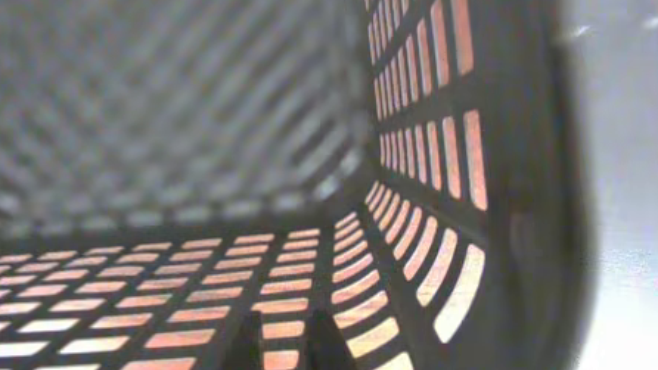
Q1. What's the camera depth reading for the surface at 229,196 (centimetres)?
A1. about 34.2 centimetres

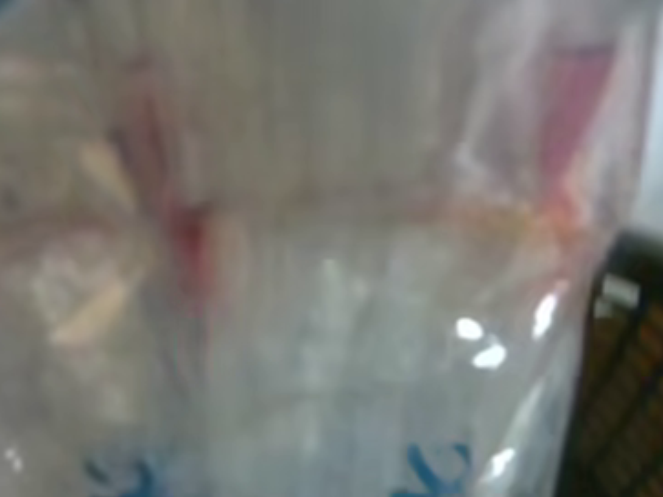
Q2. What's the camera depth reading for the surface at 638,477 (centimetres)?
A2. about 51.5 centimetres

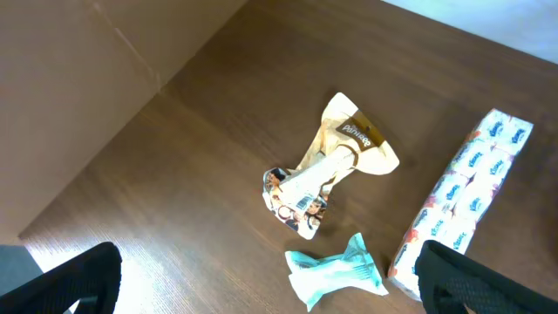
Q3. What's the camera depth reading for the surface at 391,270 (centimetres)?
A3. about 34.5 centimetres

